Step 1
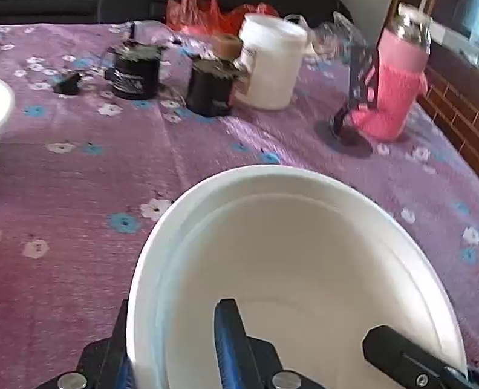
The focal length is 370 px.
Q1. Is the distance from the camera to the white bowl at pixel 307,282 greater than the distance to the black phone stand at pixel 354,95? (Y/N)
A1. N.

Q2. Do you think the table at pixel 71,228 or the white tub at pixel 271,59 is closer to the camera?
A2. table

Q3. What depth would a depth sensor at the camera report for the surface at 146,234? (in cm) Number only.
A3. 26.7

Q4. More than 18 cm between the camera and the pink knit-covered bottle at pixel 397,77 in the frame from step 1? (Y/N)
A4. Y.

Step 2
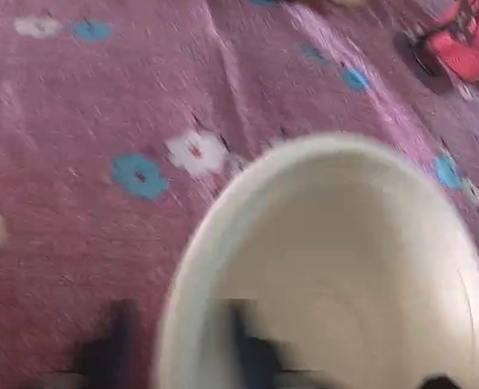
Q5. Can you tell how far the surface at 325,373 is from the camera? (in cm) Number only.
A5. 14.4

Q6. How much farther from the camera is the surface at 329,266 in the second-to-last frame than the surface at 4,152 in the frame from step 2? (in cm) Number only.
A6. 2.7

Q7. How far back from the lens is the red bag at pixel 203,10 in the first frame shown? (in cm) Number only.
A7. 104.1

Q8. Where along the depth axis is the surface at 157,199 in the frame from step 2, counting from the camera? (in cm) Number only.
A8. 15.4

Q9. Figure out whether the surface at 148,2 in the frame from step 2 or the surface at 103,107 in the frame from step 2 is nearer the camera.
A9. surface at 103,107 in the frame from step 2

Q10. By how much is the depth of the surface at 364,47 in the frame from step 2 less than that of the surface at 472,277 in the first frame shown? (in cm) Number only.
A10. 5.2

